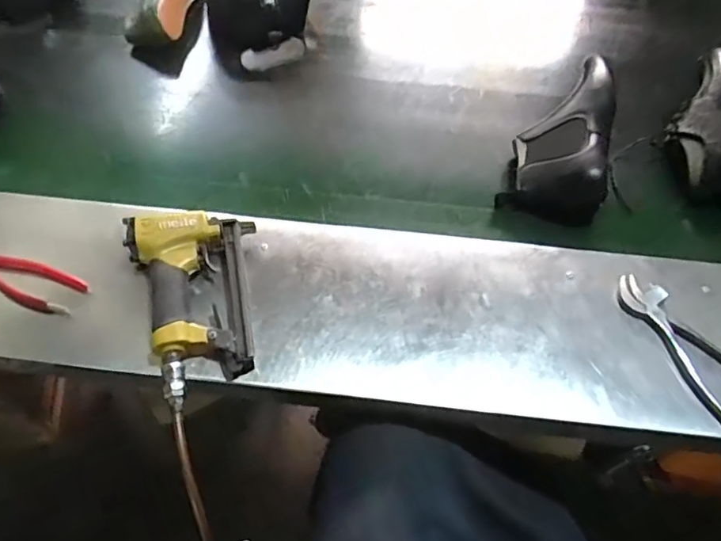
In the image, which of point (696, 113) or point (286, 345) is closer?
point (286, 345)

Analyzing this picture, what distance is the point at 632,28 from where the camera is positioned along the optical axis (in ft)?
3.154

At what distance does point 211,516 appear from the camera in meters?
1.189

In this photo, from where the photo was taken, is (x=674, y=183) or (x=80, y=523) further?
(x=80, y=523)

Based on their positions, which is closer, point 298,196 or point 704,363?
point 704,363

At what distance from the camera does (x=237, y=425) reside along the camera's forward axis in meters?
1.222

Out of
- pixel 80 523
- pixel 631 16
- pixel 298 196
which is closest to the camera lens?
pixel 298 196

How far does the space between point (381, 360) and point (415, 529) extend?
17.4 cm

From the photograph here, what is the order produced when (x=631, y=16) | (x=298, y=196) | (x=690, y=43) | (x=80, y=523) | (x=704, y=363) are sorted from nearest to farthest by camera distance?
(x=704, y=363) → (x=298, y=196) → (x=690, y=43) → (x=631, y=16) → (x=80, y=523)

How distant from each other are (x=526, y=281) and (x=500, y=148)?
0.868 ft

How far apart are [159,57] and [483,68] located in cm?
54.8

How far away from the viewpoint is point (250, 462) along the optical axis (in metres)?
1.215

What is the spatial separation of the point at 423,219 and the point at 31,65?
2.658 ft

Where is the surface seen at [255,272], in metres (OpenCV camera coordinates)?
(-0.120, 0.003, 0.629)

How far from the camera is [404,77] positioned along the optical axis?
91.2 cm

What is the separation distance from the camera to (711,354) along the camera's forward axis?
0.594 metres

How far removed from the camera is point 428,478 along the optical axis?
0.573m

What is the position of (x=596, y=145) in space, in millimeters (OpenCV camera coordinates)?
(302, -160, 725)

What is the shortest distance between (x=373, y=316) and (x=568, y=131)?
1.244 feet

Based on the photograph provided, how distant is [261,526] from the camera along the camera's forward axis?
1193 millimetres

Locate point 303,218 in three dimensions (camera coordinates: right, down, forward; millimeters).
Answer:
(-75, -68, 729)

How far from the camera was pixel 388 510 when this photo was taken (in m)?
0.550

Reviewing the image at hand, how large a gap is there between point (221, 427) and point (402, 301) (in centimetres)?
75.9
